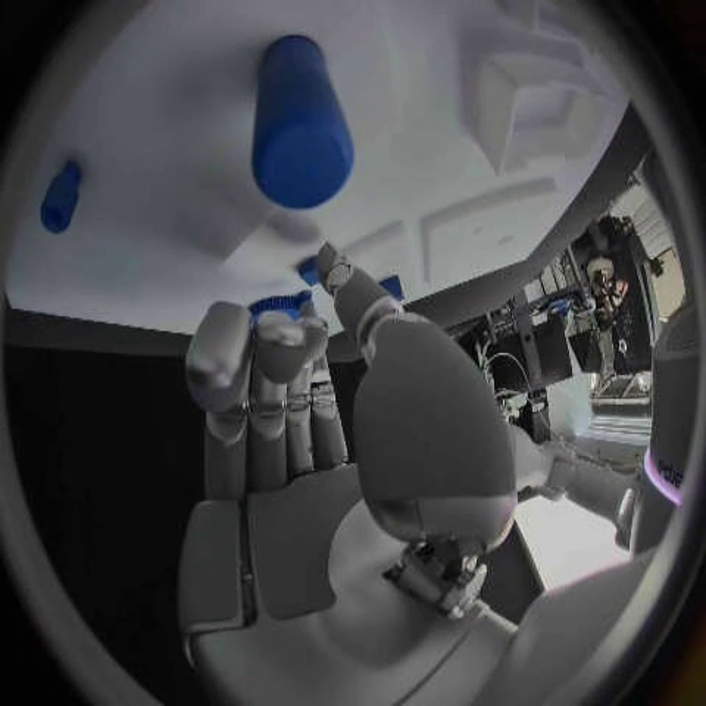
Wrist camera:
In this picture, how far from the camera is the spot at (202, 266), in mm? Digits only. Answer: 101
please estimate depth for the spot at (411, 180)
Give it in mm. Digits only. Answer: 90
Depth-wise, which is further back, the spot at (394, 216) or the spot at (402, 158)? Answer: spot at (394, 216)
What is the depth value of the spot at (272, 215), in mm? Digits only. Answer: 90
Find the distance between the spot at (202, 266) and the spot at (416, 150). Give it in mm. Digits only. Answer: 133
